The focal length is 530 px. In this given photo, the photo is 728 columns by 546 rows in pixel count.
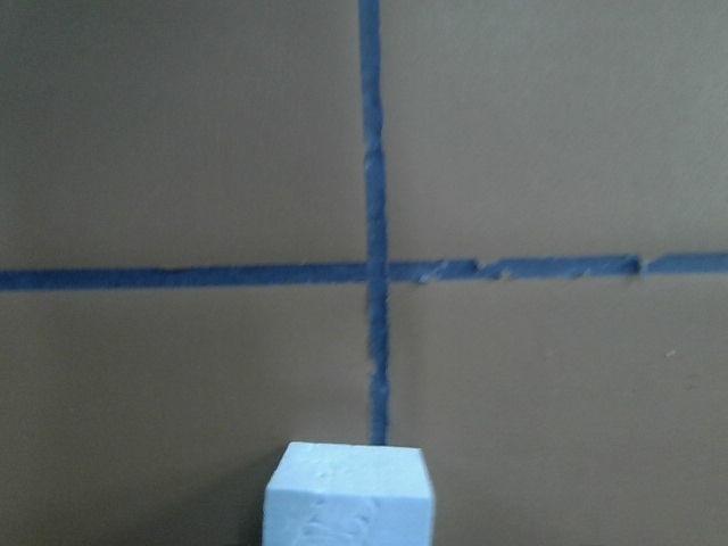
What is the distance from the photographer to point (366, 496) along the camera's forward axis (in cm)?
18.0

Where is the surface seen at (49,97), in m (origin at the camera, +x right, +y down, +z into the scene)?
(-0.145, -0.080, 0.240)

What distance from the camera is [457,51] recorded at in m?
0.245

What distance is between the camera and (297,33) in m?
0.244

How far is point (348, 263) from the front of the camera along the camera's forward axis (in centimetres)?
24.0

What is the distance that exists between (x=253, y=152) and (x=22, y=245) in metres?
0.112

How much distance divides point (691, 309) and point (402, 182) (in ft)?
0.479

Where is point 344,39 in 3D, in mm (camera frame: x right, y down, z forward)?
(-10, -108, 244)

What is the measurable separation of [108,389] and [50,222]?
0.080 meters

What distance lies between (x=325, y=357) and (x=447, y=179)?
99 millimetres

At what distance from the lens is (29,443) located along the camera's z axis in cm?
23.5

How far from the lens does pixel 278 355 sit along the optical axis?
0.238 meters

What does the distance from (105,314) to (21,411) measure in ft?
0.187

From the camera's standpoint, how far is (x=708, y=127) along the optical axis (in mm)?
246

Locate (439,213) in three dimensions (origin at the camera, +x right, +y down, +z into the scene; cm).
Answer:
(3.4, -2.7, 24.2)

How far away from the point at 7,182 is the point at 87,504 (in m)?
0.150

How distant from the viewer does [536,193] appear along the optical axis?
24.3 cm

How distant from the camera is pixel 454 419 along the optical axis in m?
0.239
